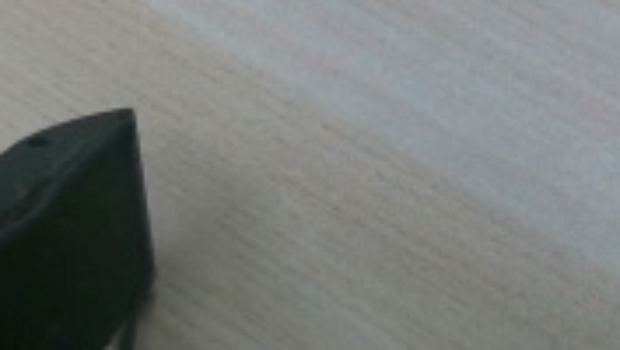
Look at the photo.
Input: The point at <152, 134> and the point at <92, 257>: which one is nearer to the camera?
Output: Should be the point at <92, 257>.
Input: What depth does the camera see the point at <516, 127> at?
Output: 10.3 cm from the camera.
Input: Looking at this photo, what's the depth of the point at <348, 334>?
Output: About 9.7 cm from the camera.
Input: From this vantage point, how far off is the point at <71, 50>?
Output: 11.9 cm or so.
